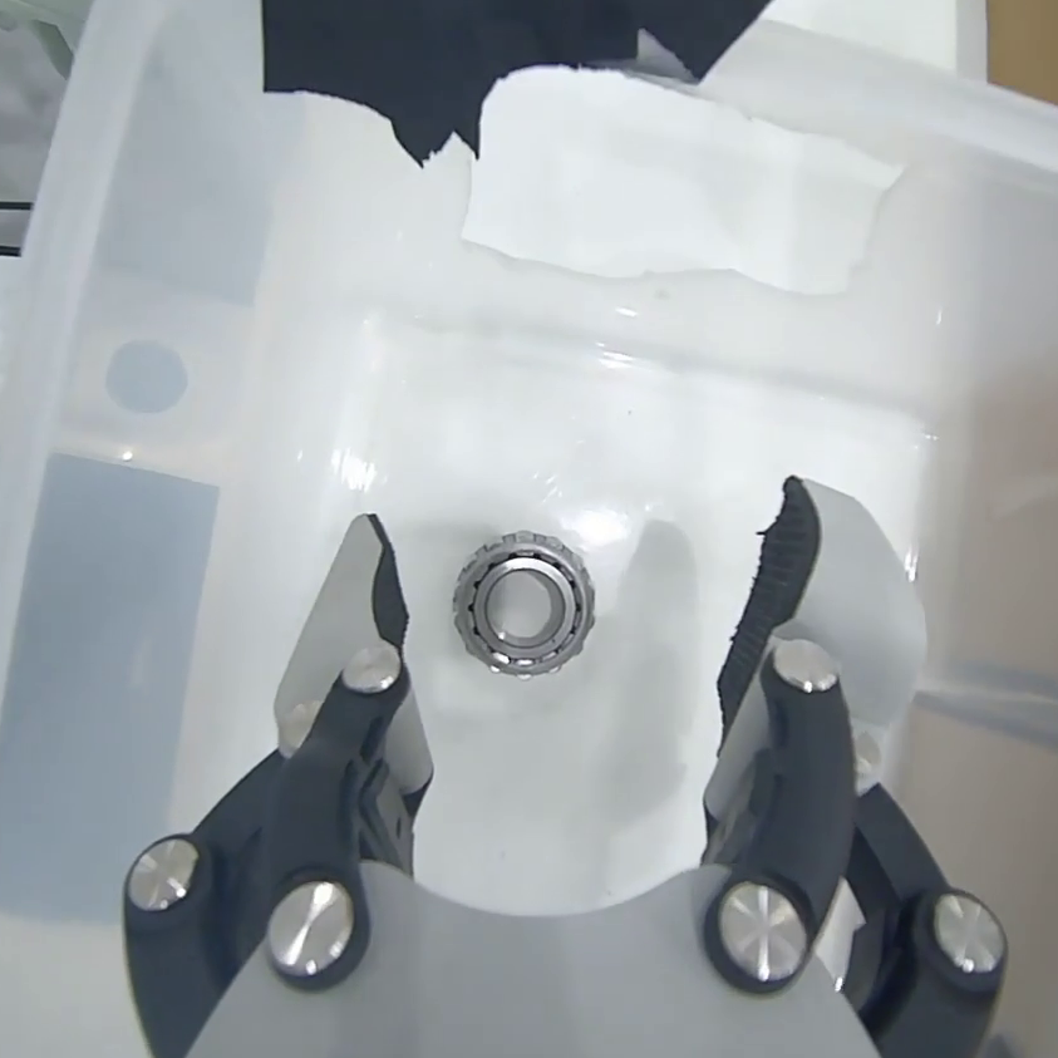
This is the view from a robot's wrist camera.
gripper aperture needed for the small steel roller bearing? -> Around 35 millimetres
In this picture, how far from the camera is the small steel roller bearing? -> Around 160 millimetres
